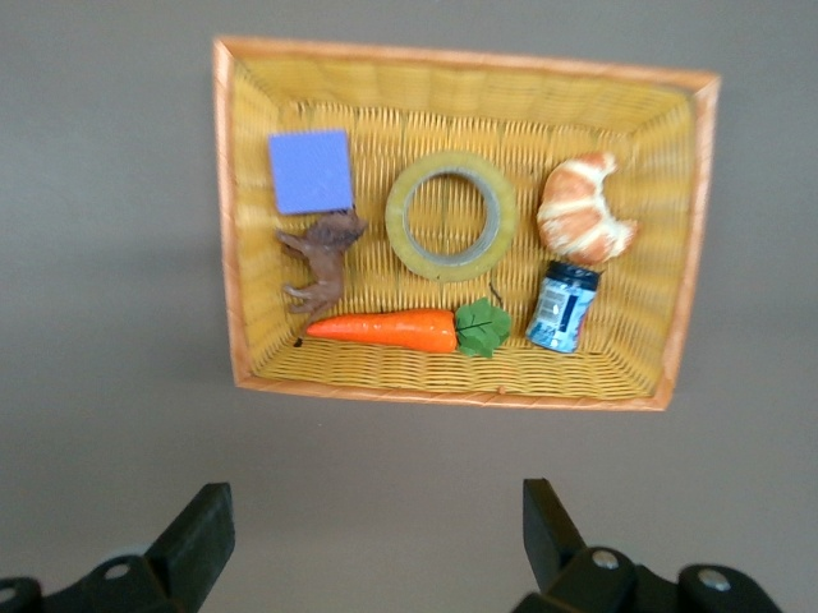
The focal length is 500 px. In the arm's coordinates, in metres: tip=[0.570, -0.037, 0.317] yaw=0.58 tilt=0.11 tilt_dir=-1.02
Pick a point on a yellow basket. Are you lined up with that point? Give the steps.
Yellow basket: at (529, 114)
Where the gripper would land: (398, 294)
Error right in the image ≈ 0.117 m
Error up in the image ≈ 0.162 m
Image right, in the arm's axes = (cos(yaw), sin(yaw)) = (cos(0.58), sin(0.58)) = (0.836, 0.548)
Image up, in the arm's axes = (-sin(yaw), cos(yaw)) = (-0.548, 0.836)
Move = error right × image right + error up × image up = 0.117 × (0.836, 0.548) + 0.162 × (-0.548, 0.836) = (0.009, 0.200) m
New position = tip + move = (0.570, -0.037) + (0.009, 0.200) = (0.579, 0.163) m
Length of the move = √(0.009² + 0.200²) = 0.200 m
Lined up (within 0.02 m)? 0.200 ≥ 0.02, so no
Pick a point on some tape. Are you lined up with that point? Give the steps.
Tape: at (467, 264)
Where the gripper would land: (398, 294)
Error right in the image ≈ 0.061 m
Error up in the image ≈ 0.034 m
Image right, in the arm's axes = (cos(yaw), sin(yaw)) = (cos(0.58), sin(0.58)) = (0.836, 0.548)
Image up, in the arm's axes = (-sin(yaw), cos(yaw)) = (-0.548, 0.836)
Move = error right × image right + error up × image up = 0.061 × (0.836, 0.548) + 0.034 × (-0.548, 0.836) = (0.032, 0.062) m
New position = tip + move = (0.570, -0.037) + (0.032, 0.062) = (0.602, 0.025) m
Length of the move = √(0.032² + 0.062²) = 0.070 m
Lined up (within 0.02 m)? 0.070 ≥ 0.02, so no
